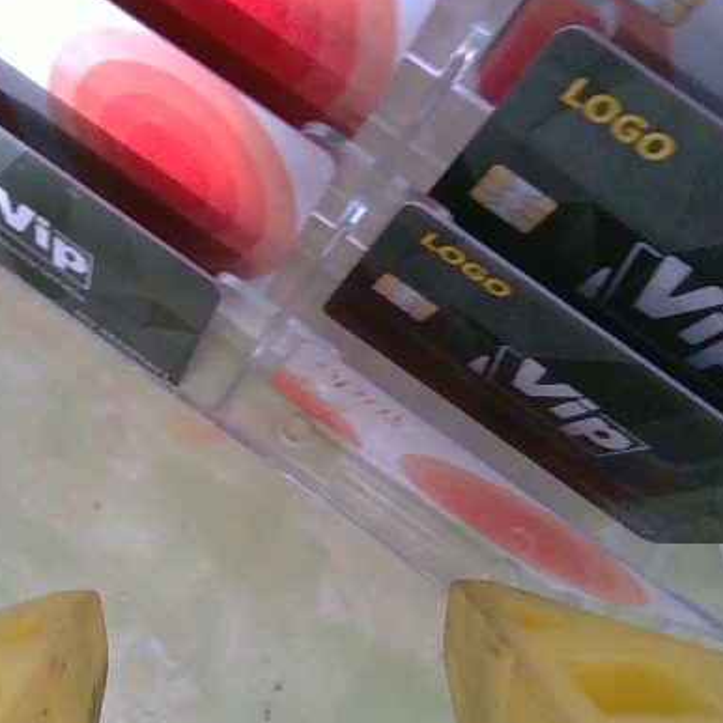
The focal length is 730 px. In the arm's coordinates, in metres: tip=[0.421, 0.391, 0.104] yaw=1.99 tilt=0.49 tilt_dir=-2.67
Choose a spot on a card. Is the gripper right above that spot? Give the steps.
Card: pixel (432, 297)
Where the gripper would land: (283, 500)
Gap right in the picture ≈ 0.028 m
Gap up in the picture ≈ 0.043 m
Picture right, in the arm's axes = (cos(yaw), sin(yaw)) = (cos(1.99), sin(1.99)) = (-0.407, 0.913)
Picture up, in the arm's axes = (-sin(yaw), cos(yaw)) = (-0.913, -0.407)
Move = gap right · picture right + gap up · picture up = 0.028 · (-0.407, 0.913) + 0.043 · (-0.913, -0.407) = (-0.051, 0.008) m
Goal = tip + move = (0.421, 0.391) + (-0.051, 0.008) = (0.370, 0.399) m
Distance to move = √((-0.051)² + 0.008²) = 0.052 m
Lined up (within 0.02 m)? 0.052 ≥ 0.02, so no
